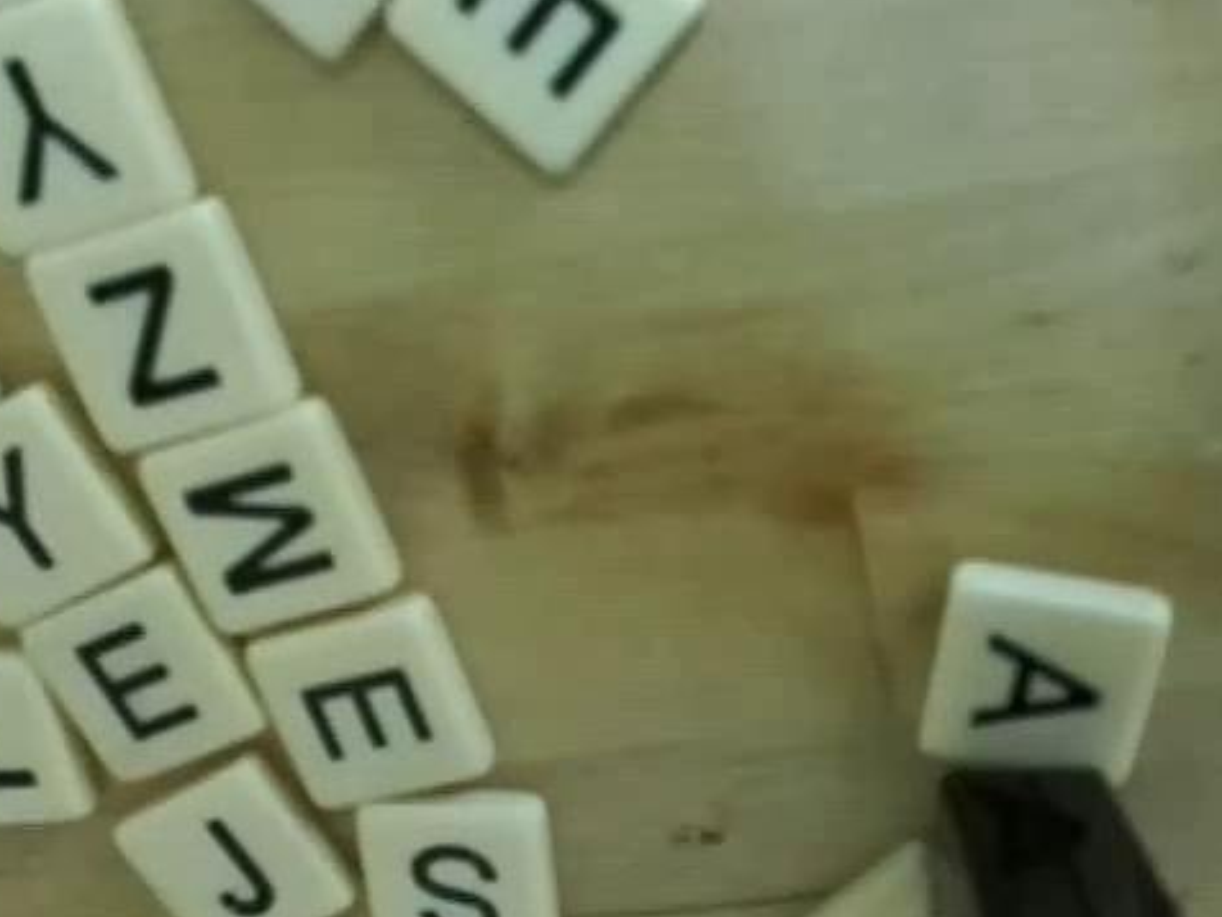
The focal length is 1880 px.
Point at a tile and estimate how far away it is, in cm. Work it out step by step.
Pixel: (1043, 658)
Endpoints: (932, 658), (1153, 694)
Span in the image = sqrt((1153 - 932)^2 + (694 - 658)^2) = 224 px
True span ≈ 2.0 cm
Distance from the camera = focal length * true span / span in the image = 1880 * 2.0 / 224 = 16.8 cm
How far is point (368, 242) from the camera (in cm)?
16.0
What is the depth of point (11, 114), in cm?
15.5
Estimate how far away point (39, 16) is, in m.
0.151
